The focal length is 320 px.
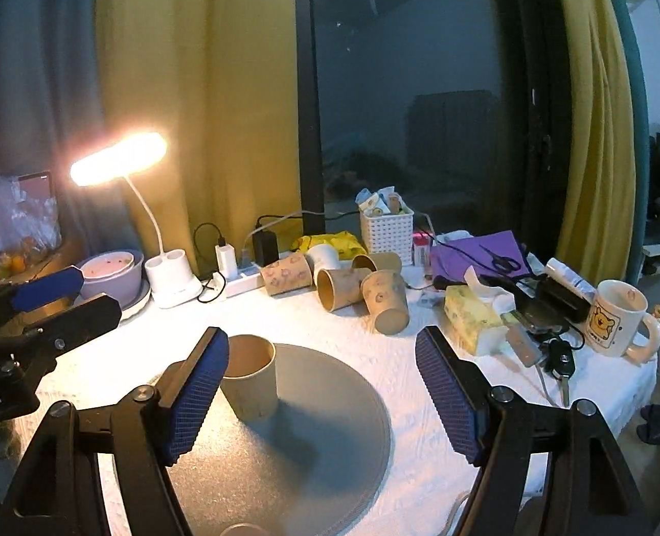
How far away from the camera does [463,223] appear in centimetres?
108.9

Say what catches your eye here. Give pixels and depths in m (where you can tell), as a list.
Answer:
- bear mug (620, 315)
- tissue pack (477, 317): 0.398 m

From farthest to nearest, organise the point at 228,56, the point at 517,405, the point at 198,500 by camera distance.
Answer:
the point at 228,56, the point at 198,500, the point at 517,405

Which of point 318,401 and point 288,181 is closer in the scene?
point 318,401

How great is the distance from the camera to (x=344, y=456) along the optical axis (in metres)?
0.27

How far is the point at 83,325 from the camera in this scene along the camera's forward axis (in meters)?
0.11

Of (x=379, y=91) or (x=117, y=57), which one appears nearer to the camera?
(x=117, y=57)

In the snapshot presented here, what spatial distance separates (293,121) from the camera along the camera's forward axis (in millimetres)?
542

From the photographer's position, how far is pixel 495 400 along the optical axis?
0.07m

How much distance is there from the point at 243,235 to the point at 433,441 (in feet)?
1.66

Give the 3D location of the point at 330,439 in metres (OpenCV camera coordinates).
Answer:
(0.001, 0.179, 0.294)

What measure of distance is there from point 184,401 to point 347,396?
0.30 meters

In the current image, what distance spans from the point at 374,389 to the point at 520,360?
205 millimetres

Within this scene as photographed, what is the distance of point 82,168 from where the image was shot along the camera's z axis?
0.33 m

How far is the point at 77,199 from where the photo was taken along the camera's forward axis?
19.86 inches

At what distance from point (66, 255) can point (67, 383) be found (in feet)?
0.91

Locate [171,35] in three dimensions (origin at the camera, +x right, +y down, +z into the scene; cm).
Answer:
(-28.0, -40.5, 38.6)

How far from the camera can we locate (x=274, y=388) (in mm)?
311
